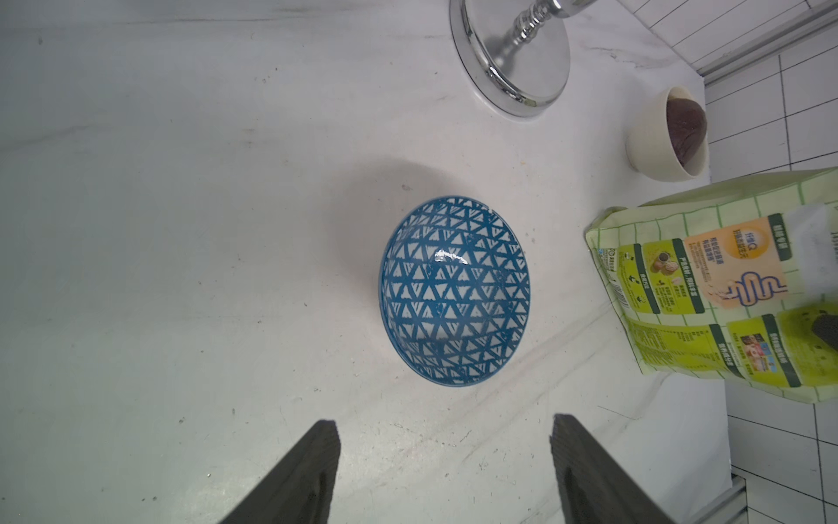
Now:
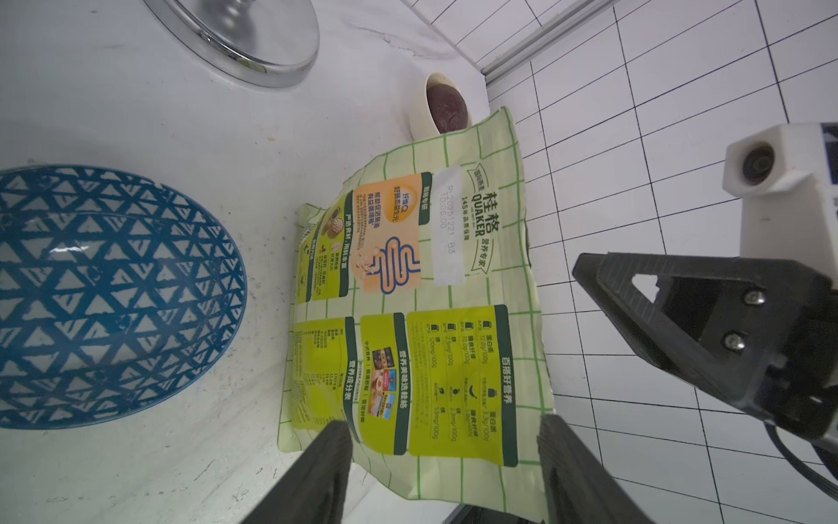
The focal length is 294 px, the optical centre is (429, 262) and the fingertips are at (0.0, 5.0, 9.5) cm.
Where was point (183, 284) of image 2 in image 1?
[497, 286]
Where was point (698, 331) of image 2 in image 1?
out of view
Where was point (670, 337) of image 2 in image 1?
out of view
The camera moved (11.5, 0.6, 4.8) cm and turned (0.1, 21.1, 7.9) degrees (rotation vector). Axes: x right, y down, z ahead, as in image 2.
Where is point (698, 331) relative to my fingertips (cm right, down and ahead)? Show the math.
Match in image 1: out of view, so can't triangulate
Depth by eye: about 13.5 cm
Right of the camera: about 12.4 cm
Down from the camera: about 3.0 cm
From the fingertips = (right, down, depth) - fingertips = (12.4, 3.0, 13.5) - (0.0, 5.0, 9.5) = (12.4, -2.0, 4.0) cm
Between the fingers? no
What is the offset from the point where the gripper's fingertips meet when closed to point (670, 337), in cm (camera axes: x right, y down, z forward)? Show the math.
Match in image 1: out of view, so can't triangulate
Depth by eye: about 12.3 cm
Right of the camera = (x - centre x) * depth / focal length = (670 - 429) * 12.3 / 294 = 10.1 cm
Down from the camera = (y - centre y) * depth / focal length = (337 - 262) * 12.3 / 294 = 3.1 cm
From the fingertips = (right, down, depth) - fingertips = (10.1, 3.1, 12.3) - (0.0, 5.0, 9.5) = (10.1, -1.9, 2.8) cm
Between the fingers? no
